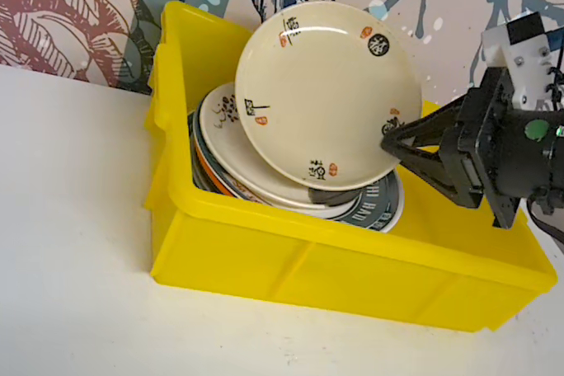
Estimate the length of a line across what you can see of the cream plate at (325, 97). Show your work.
Real size ≈ 14.6 cm
Edges: (287, 176), (365, 11)
Size in pixels = √((365 − 287)² + (176 − 11)²) = 183 px
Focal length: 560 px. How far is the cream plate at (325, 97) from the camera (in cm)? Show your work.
Depth = focal length × real size ÷ size in pixels = 560 × 14.6 ÷ 183 = 44.7 cm
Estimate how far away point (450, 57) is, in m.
0.71
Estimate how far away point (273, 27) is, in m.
0.45
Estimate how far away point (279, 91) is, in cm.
45.7
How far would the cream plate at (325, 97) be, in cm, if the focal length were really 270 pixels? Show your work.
Depth = focal length × real size ÷ size in pixels = 270 × 14.6 ÷ 183 = 21.5 cm
